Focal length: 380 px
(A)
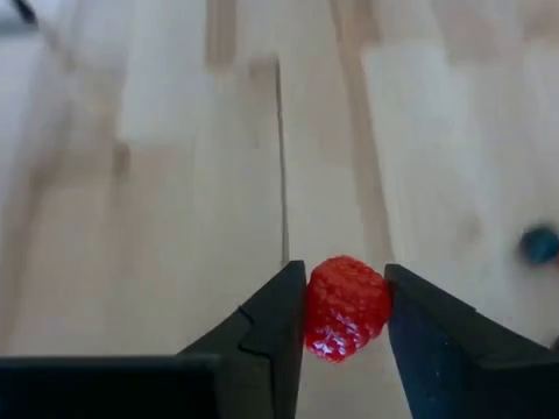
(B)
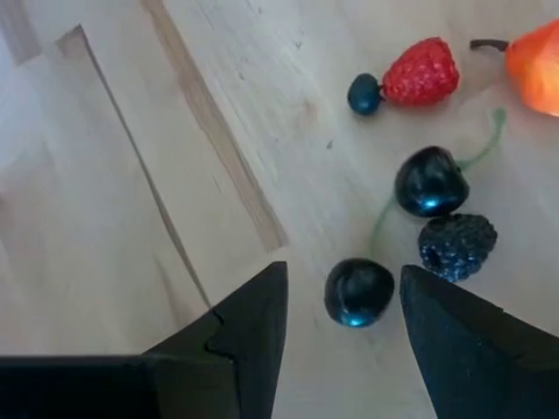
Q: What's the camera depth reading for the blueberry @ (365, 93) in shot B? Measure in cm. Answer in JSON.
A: {"value_cm": 14.3}
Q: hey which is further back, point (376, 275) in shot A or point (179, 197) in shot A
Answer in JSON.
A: {"value": "point (179, 197) in shot A"}
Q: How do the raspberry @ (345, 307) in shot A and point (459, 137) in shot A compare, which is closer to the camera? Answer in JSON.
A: {"value": "raspberry @ (345, 307) in shot A"}
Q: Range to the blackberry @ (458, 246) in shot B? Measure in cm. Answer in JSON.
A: {"value_cm": 12.1}
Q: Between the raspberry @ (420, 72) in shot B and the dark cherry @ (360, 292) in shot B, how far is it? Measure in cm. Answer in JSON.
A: {"value_cm": 8.2}
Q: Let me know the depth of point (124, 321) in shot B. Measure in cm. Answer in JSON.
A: {"value_cm": 17.4}
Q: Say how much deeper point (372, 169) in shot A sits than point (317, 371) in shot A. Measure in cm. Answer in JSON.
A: {"value_cm": 3.2}
